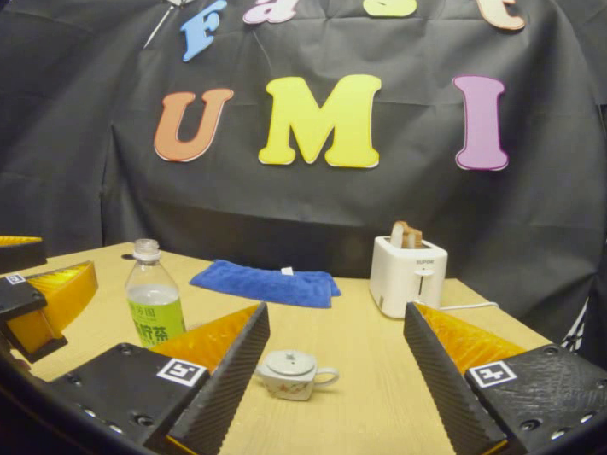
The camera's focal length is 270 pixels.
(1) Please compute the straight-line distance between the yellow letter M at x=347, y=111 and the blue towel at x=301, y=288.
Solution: 56.3 cm
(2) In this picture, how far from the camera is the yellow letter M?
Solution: 76.4 cm
